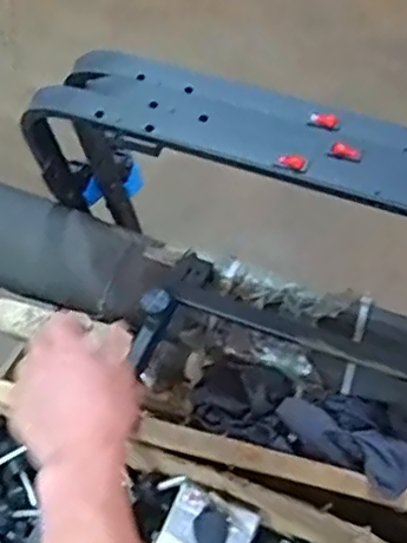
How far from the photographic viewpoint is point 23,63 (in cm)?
209.9

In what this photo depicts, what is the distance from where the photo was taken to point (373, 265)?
1779 mm

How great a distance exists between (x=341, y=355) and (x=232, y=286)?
152mm

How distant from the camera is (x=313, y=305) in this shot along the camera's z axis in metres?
0.72

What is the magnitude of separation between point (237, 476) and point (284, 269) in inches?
54.23

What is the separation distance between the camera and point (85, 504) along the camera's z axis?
0.48m

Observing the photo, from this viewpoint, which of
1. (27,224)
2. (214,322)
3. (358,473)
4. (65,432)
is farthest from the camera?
(27,224)

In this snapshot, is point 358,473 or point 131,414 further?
point 358,473

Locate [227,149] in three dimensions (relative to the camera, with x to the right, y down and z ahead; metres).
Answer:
(0.021, -0.108, 0.613)

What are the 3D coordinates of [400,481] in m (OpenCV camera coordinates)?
(0.177, 0.187, 0.630)

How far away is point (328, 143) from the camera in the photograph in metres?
0.61

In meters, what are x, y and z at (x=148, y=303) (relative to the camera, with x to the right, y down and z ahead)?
(-0.053, 0.031, 0.681)

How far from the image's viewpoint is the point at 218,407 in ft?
2.32

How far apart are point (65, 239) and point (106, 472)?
34.8 cm

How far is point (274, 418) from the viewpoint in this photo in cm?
67.8

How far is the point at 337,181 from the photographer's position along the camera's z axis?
0.58 meters

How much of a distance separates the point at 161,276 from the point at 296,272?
133.9 cm

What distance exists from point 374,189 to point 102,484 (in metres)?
0.31

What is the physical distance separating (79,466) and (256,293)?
0.30 m

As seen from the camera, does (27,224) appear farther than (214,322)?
Yes

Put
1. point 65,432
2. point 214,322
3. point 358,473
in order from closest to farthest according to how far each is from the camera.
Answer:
point 65,432 < point 358,473 < point 214,322

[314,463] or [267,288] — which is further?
[267,288]

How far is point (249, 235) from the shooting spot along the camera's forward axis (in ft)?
6.55
